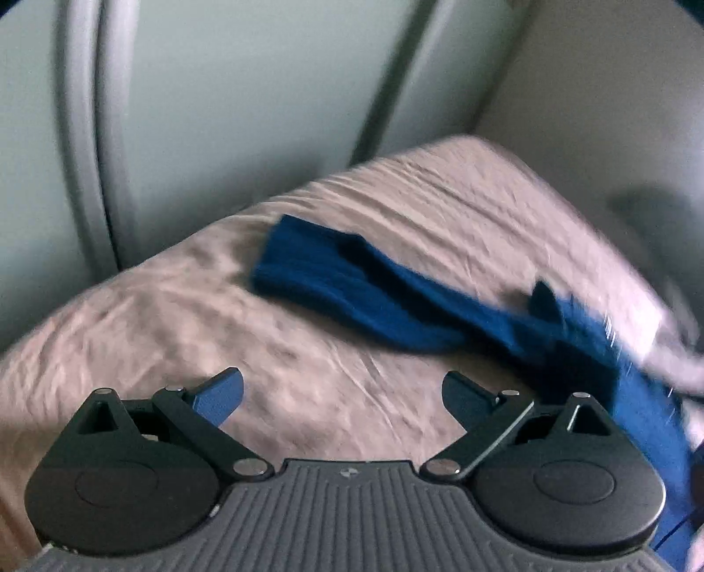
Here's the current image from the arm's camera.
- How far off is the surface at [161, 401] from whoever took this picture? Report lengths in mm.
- 84 millimeters
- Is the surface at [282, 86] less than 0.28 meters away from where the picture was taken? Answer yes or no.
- No
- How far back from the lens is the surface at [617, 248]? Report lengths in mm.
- 1177 millimeters
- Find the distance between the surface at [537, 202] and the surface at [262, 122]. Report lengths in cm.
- 54.9 centimeters
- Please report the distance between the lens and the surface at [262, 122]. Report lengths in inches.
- 22.3 inches
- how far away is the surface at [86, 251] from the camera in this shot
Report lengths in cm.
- 41.1 centimeters
